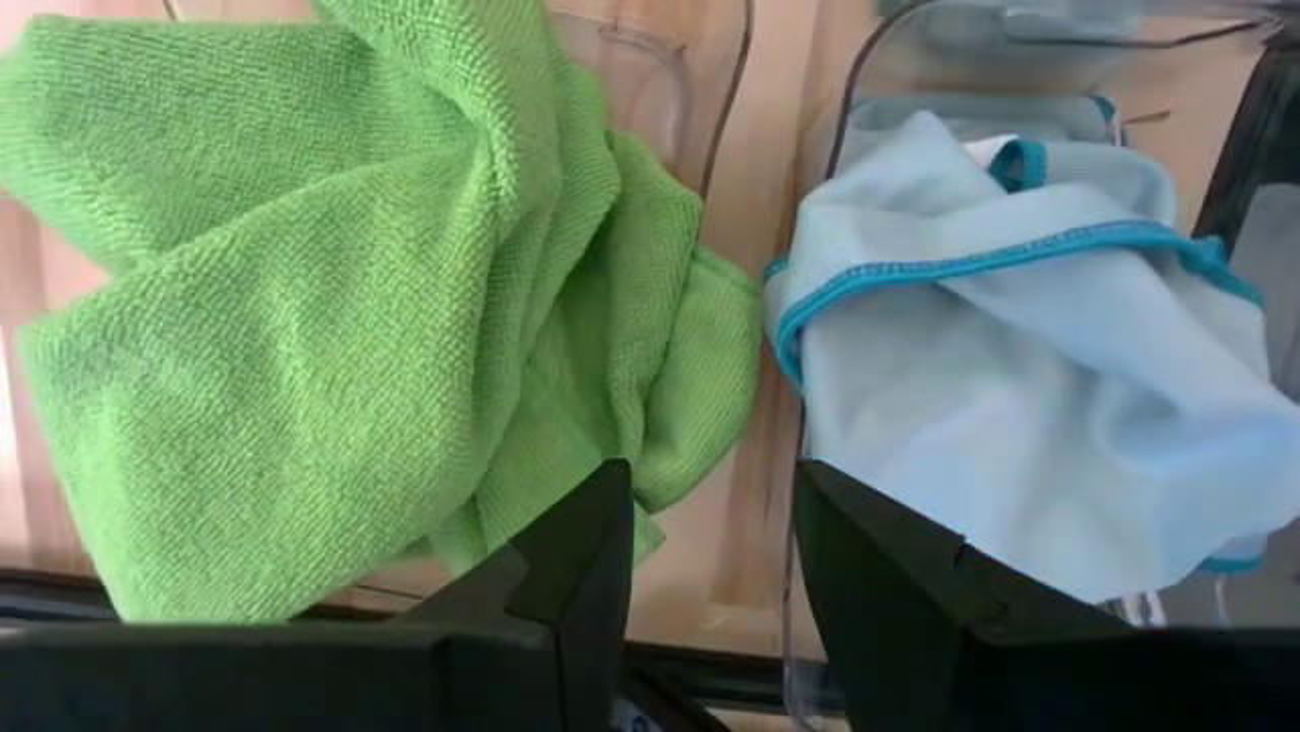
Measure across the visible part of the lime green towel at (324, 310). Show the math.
Physical size: about 18.3 cm
Edge pixels: (25, 328), (753, 285)
Apparent size = sqrt((753 - 25)^2 + (328 - 285)^2) = 729 px
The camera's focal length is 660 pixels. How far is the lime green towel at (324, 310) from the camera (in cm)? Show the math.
Depth = focal length * physical size / apparent size = 660 * 18.3 / 729 = 16.6 cm
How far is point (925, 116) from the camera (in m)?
0.20
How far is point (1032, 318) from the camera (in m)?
0.17
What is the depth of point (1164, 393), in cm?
16.3
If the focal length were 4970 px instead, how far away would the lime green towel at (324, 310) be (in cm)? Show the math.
Depth = focal length * physical size / apparent size = 4970 * 18.3 / 729 = 124.8 cm
